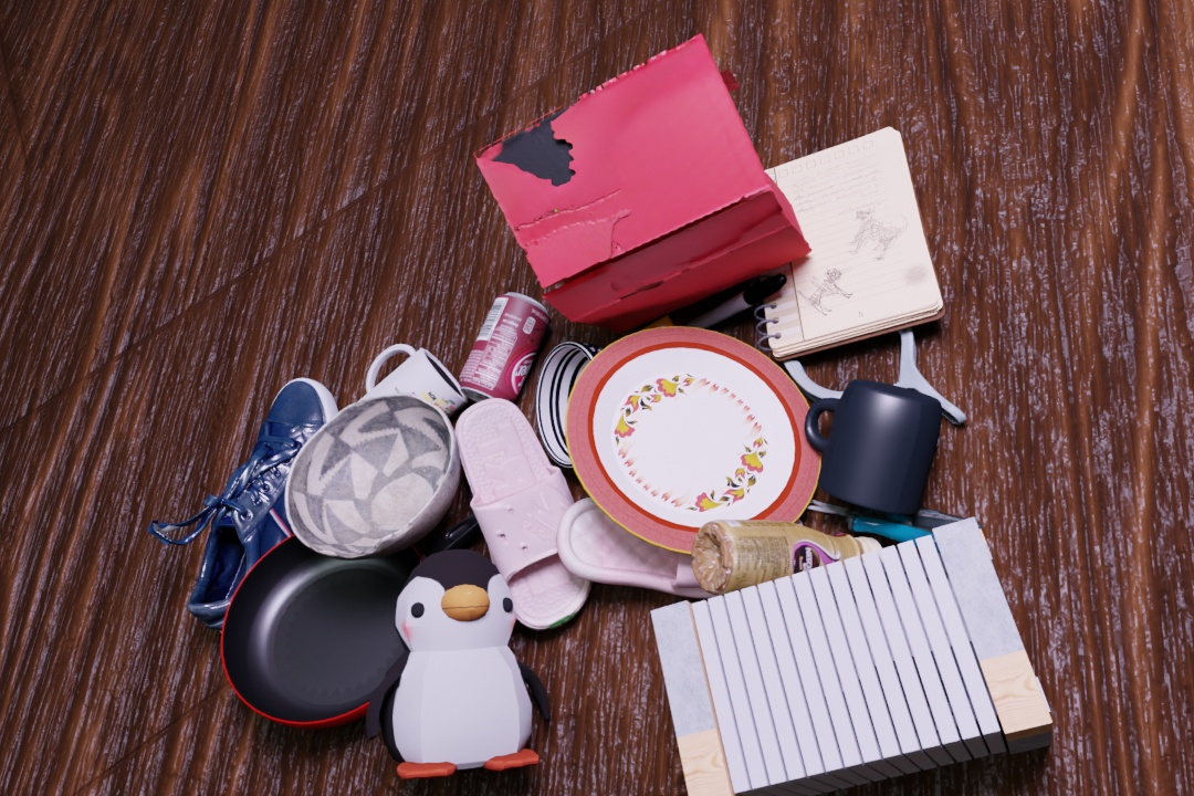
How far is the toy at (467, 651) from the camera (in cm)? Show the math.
Endpoints: (446, 551), (446, 776)
Physical size ≈ 20.0 cm
Size in the image = 776 − 551 = 225 px
Focal length ≈ 1010 px
Distance = focal length × physical size ÷ size in the image = 1010 × 20.0 ÷ 225 = 89.8 cm
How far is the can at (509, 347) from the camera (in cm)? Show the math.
Endpoints: (525, 295), (477, 401)
Physical size ≈ 12.3 cm
Size in the image = √((525 − 477)² + (401 − 295)²) = 116 px
Distance = focal length × physical size ÷ size in the image = 1010 × 12.3 ÷ 116 = 107.1 cm
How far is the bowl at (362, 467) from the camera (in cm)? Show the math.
Endpoints: (288, 477), (460, 477)
Physical size ≈ 16.7 cm
Size in the image = 460 − 288 = 172 px
Distance = focal length × physical size ÷ size in the image = 1010 × 16.7 ÷ 172 = 98.1 cm
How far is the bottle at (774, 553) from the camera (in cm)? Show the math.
Endpoints: (699, 585), (872, 539)
Physical size ≈ 14.5 cm
Size in the image = √((872 − 699)² + (585 − 539)²) = 179 px
Distance = focal length × physical size ÷ size in the image = 1010 × 14.5 ÷ 179 = 81.8 cm
